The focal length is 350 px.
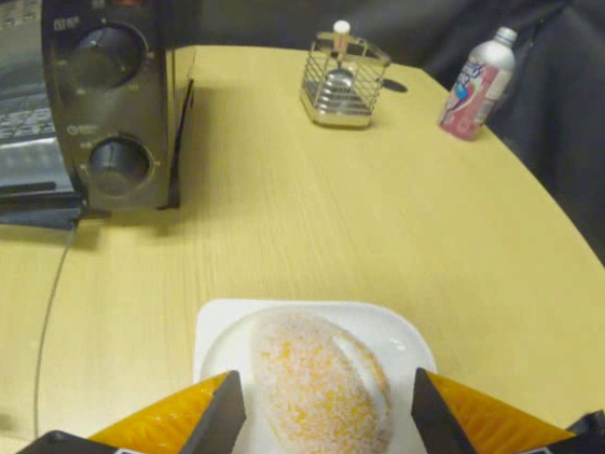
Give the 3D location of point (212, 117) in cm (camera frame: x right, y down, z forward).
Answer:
(-9.9, -13.7, 35.9)

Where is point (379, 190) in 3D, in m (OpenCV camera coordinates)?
(0.071, -0.040, 0.325)

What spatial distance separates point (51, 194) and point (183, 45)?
0.15 m

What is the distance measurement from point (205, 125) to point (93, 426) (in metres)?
0.32

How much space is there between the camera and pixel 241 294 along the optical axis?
22.1 centimetres

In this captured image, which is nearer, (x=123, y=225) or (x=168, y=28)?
(x=168, y=28)

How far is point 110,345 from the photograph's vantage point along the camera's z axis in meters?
0.18

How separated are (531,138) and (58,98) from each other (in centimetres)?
91.3

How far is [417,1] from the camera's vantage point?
526 millimetres

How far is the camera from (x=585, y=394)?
0.20m

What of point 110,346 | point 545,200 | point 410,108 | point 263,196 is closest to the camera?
point 110,346

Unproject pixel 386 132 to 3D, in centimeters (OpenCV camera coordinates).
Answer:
(10.0, -13.4, 40.9)

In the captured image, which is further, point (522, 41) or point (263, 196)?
point (522, 41)

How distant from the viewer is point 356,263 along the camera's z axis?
25.9 centimetres

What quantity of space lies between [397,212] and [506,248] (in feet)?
0.40

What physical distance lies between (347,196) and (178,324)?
18.7cm

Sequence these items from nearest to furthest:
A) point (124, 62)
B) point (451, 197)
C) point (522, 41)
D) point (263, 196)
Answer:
point (124, 62) < point (263, 196) < point (451, 197) < point (522, 41)

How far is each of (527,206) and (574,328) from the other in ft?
0.62

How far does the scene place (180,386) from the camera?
0.17 metres

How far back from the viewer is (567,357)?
222mm

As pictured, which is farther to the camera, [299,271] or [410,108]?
[410,108]

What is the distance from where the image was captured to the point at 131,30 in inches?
4.96

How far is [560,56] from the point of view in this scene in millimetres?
569
